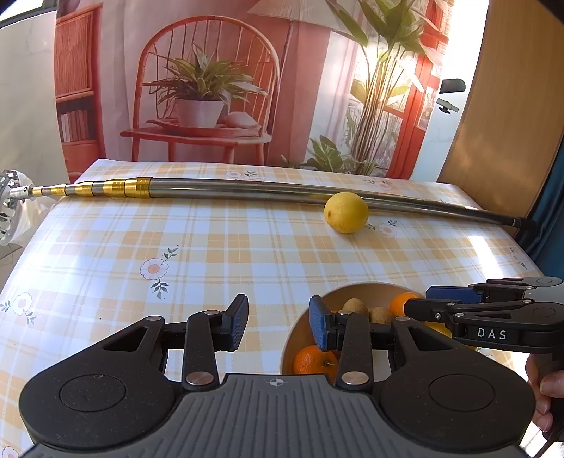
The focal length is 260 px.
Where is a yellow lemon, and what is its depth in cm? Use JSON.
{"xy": [346, 212], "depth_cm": 32.1}
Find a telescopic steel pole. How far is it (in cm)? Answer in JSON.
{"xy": [246, 188], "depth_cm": 36.6}
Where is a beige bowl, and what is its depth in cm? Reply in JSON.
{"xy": [299, 334], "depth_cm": 19.4}
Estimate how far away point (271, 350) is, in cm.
20.6
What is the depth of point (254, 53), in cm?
58.1
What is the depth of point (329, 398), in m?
0.052
